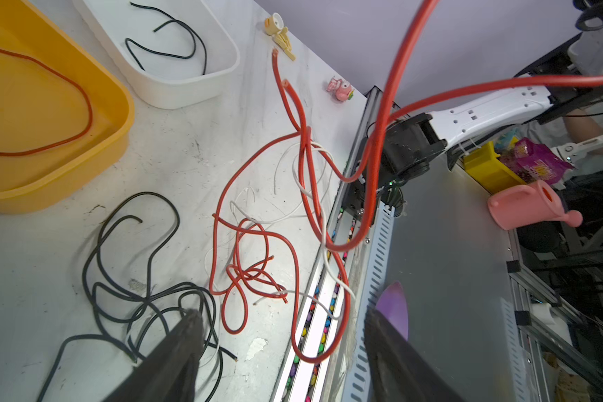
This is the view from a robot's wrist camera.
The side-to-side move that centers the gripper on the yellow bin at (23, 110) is 29.1cm left.
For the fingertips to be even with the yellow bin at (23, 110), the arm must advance 21.3cm.
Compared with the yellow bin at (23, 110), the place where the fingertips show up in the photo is lower.
